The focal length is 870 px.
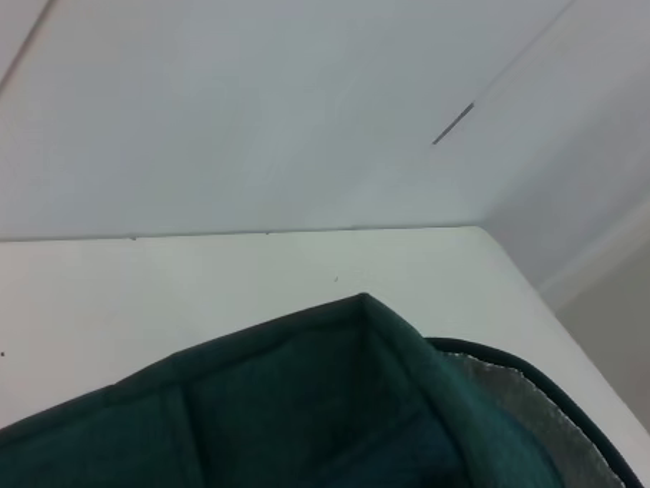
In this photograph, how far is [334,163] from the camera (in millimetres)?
602

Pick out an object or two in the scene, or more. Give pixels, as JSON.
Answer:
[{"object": "blue bag", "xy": [275, 487]}]

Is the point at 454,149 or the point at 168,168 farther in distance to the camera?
the point at 454,149

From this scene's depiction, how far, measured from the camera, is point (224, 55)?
43.3 centimetres

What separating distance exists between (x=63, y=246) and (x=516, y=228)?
2.038 ft

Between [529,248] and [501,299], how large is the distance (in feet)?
0.917

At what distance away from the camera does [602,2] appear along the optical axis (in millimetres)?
618

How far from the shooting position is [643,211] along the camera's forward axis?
1.265 m

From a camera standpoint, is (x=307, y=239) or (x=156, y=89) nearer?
(x=156, y=89)

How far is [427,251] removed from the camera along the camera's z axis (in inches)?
31.63

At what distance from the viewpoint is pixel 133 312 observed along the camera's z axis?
487 millimetres

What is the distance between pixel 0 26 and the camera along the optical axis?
13.41 inches

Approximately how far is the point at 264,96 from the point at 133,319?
5.66 inches

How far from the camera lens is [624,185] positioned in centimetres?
109.1

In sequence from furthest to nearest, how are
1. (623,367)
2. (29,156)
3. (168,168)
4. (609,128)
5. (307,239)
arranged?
1. (623,367)
2. (609,128)
3. (307,239)
4. (168,168)
5. (29,156)

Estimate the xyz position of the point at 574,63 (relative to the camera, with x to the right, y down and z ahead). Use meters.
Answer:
(0.190, -0.137, 0.683)

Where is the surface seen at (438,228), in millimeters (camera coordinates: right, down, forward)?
(111, -15, 854)

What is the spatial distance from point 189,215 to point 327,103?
4.40 inches
